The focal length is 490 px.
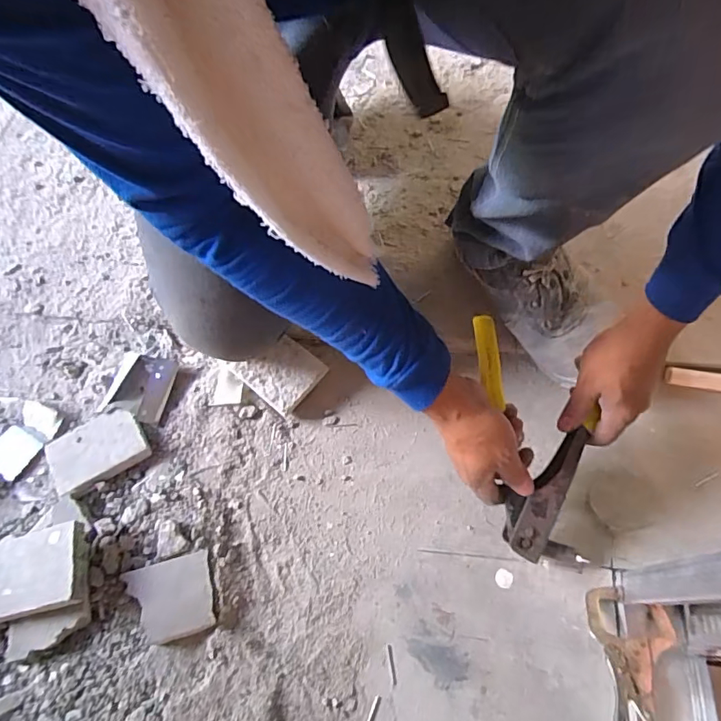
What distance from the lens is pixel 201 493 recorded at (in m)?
0.557

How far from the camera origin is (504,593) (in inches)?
19.75

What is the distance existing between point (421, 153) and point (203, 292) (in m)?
0.473

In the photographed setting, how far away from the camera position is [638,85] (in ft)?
0.771

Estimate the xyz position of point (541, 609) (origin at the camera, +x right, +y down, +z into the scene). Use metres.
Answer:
(0.190, 0.260, 0.495)

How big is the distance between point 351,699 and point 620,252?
0.639m

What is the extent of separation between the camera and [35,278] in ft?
2.361

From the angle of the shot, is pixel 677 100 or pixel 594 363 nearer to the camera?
pixel 677 100

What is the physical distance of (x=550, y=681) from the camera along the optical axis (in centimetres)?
46.5

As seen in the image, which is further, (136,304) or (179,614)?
(136,304)

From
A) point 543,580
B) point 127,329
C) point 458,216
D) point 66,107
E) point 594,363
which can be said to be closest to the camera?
point 66,107

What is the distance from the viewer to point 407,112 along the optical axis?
2.725 feet

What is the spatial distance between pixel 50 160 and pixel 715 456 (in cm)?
107.1

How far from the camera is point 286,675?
1.552ft

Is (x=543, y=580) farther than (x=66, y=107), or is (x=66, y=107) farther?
(x=543, y=580)

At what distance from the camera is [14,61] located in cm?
23.3

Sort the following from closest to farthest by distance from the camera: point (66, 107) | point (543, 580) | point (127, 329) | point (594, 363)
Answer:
point (66, 107), point (594, 363), point (543, 580), point (127, 329)

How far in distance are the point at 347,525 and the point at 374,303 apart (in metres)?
0.273

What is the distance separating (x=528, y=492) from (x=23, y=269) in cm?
74.1

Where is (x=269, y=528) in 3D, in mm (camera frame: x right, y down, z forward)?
(-100, 188, 543)

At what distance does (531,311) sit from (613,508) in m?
0.242

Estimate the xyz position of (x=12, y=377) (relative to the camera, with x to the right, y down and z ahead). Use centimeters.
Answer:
(-44.9, 2.4, 65.2)

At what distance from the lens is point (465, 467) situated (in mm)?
452
